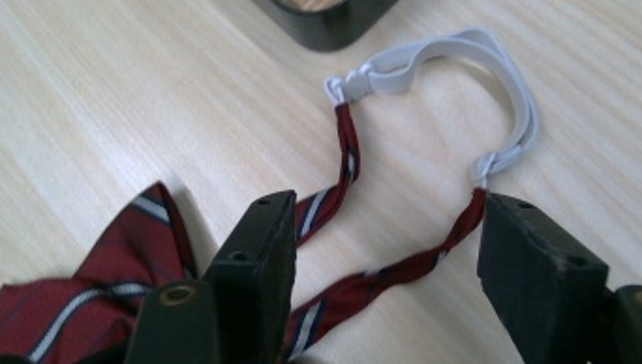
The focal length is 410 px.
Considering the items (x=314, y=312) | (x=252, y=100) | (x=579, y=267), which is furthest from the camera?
(x=252, y=100)

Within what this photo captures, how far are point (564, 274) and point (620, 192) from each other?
0.104 metres

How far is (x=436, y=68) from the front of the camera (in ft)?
0.530

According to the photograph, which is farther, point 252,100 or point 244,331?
point 252,100

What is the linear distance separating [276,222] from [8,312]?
0.148 m

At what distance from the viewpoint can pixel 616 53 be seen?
0.150 m

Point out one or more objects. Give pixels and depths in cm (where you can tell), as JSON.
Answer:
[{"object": "white elastic", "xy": [520, 100], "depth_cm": 14.7}, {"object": "red bands", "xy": [393, 276]}]

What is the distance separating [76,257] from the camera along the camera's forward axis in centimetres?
17.6

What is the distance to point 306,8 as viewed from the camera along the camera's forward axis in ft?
0.537

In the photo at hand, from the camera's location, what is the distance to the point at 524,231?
7.9 cm

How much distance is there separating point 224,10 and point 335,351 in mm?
149

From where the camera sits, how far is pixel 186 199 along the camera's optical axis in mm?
171

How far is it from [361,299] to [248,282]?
3.48 inches

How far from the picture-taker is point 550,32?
0.155 m

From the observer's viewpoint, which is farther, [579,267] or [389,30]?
[389,30]

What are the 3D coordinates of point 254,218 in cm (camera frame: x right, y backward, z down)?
(-1.4, -8.8, 0.8)

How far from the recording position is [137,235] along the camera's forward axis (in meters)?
0.163

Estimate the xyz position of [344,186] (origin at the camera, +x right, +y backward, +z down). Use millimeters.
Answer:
(9, -158, 2)
